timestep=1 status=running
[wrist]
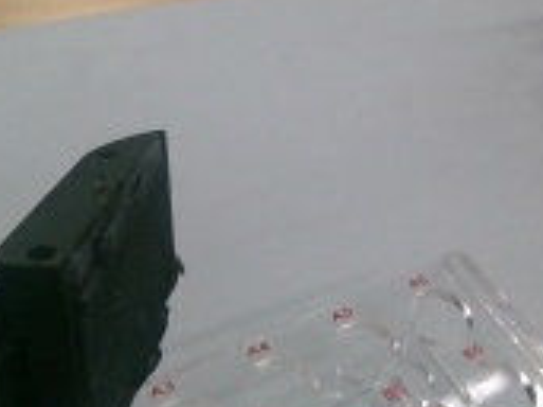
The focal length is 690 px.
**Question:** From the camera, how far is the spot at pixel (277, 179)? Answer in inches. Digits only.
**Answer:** 12.2

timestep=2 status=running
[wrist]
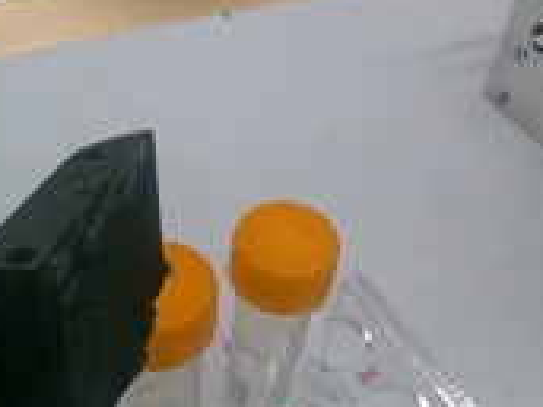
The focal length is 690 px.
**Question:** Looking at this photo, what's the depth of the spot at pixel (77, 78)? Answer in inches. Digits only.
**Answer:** 14.6

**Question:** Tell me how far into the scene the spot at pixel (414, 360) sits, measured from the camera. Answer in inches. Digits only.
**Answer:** 6.9

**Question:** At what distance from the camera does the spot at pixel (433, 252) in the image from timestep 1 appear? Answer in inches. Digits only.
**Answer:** 11.4

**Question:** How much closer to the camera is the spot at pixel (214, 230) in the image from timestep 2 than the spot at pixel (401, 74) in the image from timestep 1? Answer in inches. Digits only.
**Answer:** 2.9

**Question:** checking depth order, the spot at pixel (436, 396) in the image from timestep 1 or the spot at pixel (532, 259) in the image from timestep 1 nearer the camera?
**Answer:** spot at pixel (436, 396) in the image from timestep 1

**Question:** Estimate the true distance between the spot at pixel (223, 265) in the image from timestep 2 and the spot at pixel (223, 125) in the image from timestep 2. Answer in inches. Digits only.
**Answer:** 3.7

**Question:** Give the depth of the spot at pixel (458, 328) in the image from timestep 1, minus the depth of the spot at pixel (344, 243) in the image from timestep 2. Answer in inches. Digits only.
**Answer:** -4.9

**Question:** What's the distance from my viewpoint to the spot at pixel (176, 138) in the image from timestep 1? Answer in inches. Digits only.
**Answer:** 12.6

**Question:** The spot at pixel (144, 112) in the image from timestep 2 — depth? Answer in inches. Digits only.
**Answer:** 13.9

